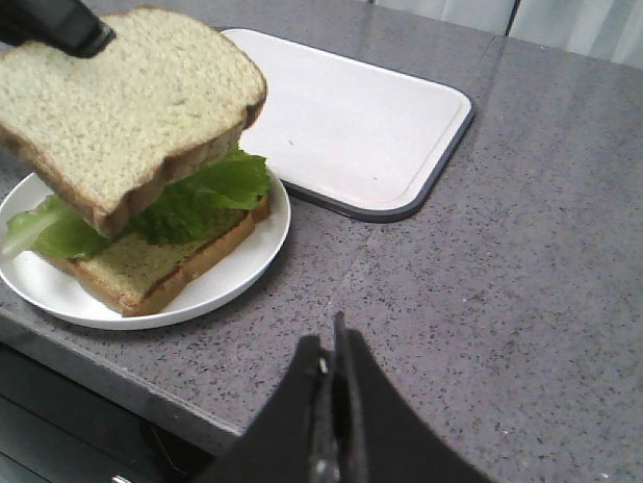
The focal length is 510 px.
[INFO] 3D distance between the point at (x=25, y=262) and the point at (x=554, y=440): 314 millimeters
[INFO] closest between the point at (x=25, y=262) and the point at (x=437, y=464): The point at (x=437, y=464)
[INFO] the point at (x=248, y=101) camera distance: 282 millimeters
[INFO] depth reading for the point at (x=411, y=324): 314 millimeters
